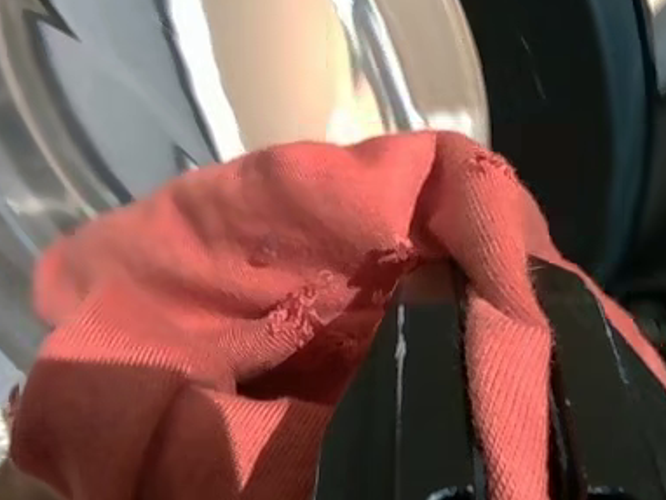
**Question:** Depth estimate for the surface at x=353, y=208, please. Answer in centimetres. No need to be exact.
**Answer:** 11 cm.

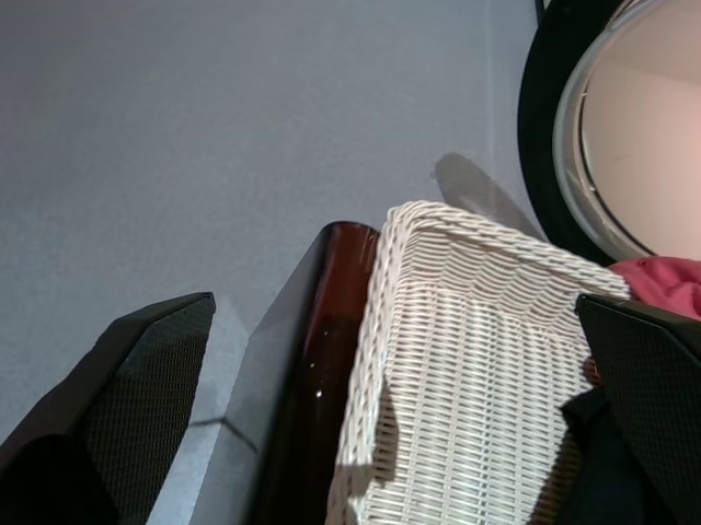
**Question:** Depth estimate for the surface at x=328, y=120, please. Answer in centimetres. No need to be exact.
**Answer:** 84 cm.

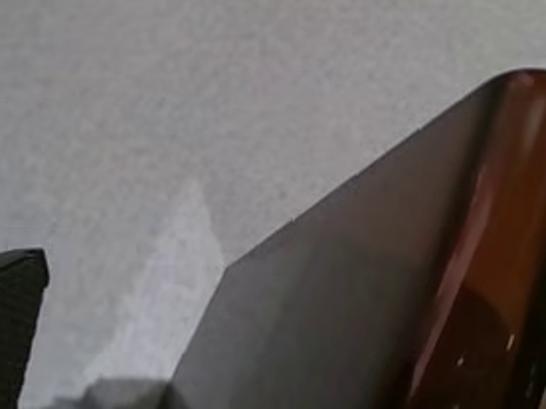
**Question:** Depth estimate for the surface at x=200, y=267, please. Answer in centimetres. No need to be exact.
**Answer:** 60 cm.

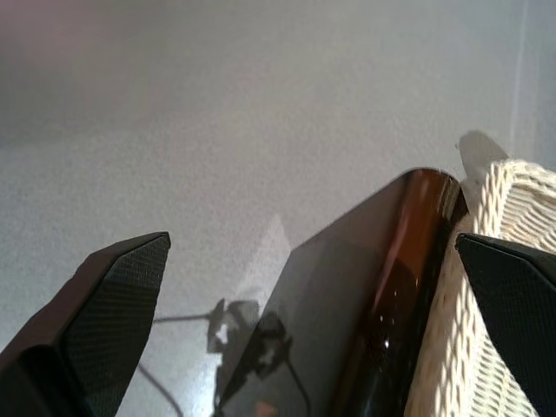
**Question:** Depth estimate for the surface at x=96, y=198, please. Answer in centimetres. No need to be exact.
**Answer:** 63 cm.

